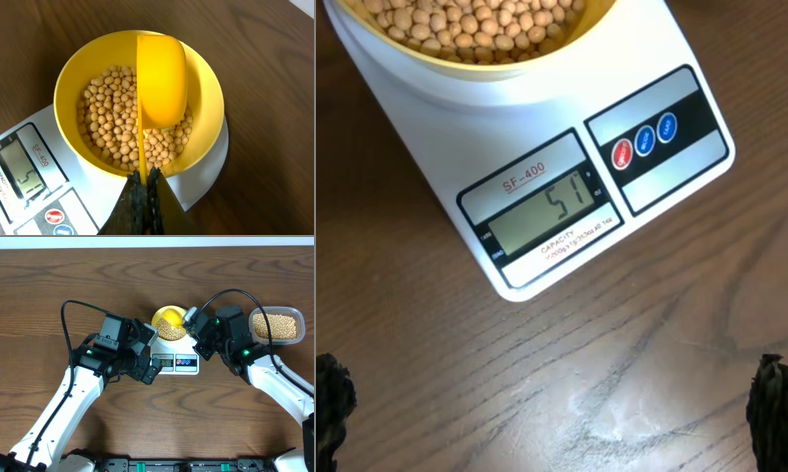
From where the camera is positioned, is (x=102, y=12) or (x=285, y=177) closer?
(x=285, y=177)

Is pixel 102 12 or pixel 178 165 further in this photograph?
pixel 102 12

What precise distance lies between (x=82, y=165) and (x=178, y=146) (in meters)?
0.08

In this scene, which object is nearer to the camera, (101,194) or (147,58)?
(147,58)

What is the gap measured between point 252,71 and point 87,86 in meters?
0.22

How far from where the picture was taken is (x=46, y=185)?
17.1cm

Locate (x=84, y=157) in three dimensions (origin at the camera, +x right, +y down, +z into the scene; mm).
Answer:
(-45, 25, 127)

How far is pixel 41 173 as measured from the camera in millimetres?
174

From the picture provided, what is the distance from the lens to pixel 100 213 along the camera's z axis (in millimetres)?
169

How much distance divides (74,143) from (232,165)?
16.7 centimetres

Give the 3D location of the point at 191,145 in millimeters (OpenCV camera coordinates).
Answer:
(27, 23, 172)

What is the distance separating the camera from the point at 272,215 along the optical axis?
0.715 feet

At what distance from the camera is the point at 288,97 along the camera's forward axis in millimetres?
280

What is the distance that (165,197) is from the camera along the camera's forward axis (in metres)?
0.07

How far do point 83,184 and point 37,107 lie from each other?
103 millimetres

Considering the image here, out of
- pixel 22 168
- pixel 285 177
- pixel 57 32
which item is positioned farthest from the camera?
pixel 57 32

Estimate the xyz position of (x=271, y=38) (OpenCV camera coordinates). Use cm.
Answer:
(16.5, -11.5, 31.8)

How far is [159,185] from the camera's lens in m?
0.08

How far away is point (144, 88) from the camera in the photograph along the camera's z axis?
0.12 meters

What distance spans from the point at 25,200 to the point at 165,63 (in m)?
0.16

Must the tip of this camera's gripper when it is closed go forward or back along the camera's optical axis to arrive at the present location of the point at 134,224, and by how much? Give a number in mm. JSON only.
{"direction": "back", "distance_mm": 34}

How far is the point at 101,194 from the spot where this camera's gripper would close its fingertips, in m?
0.09

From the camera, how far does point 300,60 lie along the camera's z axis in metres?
0.31

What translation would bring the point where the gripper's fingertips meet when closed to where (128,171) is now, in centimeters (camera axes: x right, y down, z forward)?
(-1.4, 0.7, 6.5)

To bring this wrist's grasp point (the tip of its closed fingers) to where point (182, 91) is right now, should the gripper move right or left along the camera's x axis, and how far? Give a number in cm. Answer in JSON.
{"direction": "right", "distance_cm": 2.3}

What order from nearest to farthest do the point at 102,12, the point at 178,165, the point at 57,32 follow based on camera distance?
the point at 178,165
the point at 57,32
the point at 102,12

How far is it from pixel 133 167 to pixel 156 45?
0.09 metres
